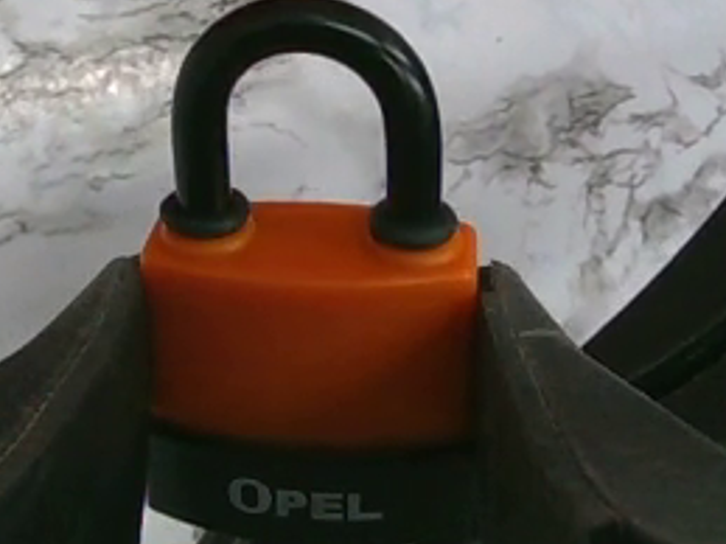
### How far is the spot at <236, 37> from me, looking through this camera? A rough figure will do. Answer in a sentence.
That's 12 cm.

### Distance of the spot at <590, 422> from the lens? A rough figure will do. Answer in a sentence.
The spot at <590, 422> sits about 9 cm away.

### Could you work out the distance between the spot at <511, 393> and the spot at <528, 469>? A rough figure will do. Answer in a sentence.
I get 1 cm.

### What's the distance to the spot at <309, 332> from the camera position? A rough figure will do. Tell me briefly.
Around 13 cm.

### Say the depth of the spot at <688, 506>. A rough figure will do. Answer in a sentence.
That's 7 cm.

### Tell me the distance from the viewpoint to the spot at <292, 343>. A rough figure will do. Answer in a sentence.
Its depth is about 13 cm.

